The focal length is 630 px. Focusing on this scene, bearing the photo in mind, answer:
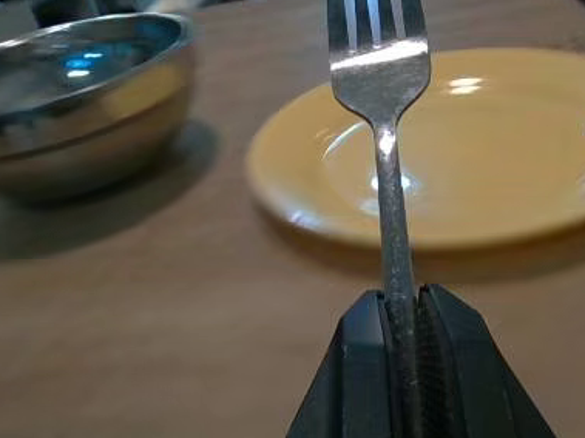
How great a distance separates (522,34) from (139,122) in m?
0.288

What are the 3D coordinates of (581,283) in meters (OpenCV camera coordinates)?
(0.102, 0.023, 0.217)

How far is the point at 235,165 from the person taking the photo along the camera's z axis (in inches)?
13.86

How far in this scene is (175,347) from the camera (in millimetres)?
236

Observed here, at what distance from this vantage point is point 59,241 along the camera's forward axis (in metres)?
0.324

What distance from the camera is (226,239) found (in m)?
0.290

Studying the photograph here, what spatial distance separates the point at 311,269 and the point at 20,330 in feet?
0.404

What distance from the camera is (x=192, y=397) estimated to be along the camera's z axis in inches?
8.34

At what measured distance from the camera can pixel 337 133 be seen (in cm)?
35.6

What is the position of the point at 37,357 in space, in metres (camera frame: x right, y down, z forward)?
(-0.099, 0.054, 0.251)

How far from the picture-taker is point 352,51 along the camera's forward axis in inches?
5.86

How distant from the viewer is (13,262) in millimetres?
316

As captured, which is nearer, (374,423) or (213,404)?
(374,423)

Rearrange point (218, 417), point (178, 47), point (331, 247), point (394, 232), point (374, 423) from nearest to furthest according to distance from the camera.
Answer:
1. point (374, 423)
2. point (394, 232)
3. point (218, 417)
4. point (331, 247)
5. point (178, 47)

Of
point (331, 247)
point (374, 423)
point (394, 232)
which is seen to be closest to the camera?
point (374, 423)

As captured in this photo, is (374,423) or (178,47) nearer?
(374,423)

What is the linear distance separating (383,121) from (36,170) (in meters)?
0.246

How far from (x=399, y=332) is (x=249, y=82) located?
38.8cm

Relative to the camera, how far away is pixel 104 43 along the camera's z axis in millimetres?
414

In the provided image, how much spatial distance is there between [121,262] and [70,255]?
0.033m

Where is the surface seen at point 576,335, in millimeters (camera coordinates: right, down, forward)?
(92, 38, 199)

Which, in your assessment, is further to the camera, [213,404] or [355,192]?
[355,192]

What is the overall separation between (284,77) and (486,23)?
6.73 inches
